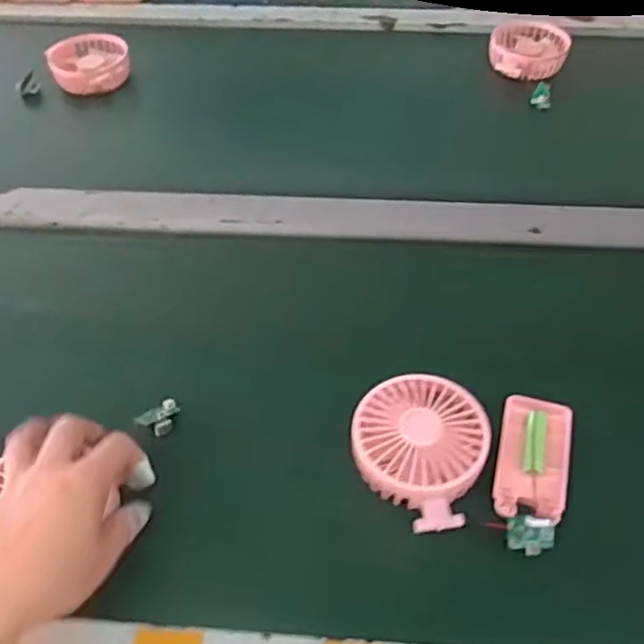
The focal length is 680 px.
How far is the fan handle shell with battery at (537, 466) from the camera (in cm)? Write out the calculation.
Opposite edges: (543, 400), (524, 555)
Actual size ≈ 10.7 cm
Size in the image = √((543 − 524)² + (555 − 400)²) = 156 px
Distance from the camera = focal length × actual size ÷ size in the image = 680 × 10.7 ÷ 156 = 46.6 cm
